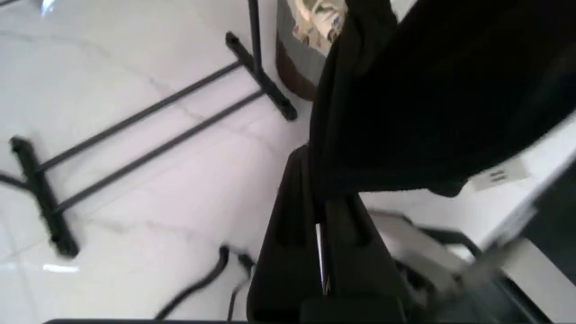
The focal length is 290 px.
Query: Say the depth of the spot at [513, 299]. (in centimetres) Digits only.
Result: 29.9
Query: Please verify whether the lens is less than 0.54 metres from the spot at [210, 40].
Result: Nope.
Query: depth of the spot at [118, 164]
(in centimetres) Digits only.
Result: 84.7
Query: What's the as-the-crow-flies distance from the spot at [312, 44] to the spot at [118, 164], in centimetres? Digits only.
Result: 65.0
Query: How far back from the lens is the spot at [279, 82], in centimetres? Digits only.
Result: 97.9
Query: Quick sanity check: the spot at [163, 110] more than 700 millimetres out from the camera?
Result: Yep.
